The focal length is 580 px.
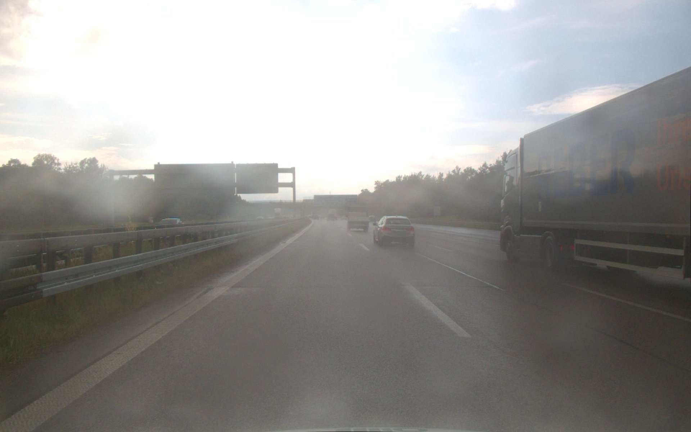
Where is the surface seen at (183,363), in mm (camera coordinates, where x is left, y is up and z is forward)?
(1691, -1457, 5871)

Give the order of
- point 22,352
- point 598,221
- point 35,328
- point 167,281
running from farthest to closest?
point 598,221
point 167,281
point 35,328
point 22,352

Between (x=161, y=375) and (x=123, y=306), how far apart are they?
3791 mm

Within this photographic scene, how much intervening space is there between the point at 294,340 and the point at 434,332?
182cm

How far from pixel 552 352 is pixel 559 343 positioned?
1.99 ft

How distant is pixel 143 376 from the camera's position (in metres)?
5.55

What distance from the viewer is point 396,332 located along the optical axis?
757cm

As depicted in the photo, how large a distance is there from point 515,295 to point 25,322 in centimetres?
814

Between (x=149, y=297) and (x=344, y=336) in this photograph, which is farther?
(x=149, y=297)

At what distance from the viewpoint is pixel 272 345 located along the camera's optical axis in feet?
22.4

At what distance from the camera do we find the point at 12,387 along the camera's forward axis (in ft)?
17.8

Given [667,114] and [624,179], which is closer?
[667,114]

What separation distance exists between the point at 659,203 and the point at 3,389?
1094 cm

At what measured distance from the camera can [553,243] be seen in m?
15.1

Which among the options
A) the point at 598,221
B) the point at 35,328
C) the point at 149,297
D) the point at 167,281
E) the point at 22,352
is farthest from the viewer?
the point at 598,221

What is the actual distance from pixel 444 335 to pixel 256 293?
4.87 m

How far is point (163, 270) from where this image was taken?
1390 centimetres

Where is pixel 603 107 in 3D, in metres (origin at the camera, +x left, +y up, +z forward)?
(-5.82, 2.31, 13.38)

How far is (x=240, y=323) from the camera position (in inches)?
318

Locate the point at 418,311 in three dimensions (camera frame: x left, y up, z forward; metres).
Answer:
(-1.07, -1.51, 9.34)

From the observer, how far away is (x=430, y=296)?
10.7 meters

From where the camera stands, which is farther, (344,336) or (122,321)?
(122,321)

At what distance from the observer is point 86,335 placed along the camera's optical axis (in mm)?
7242
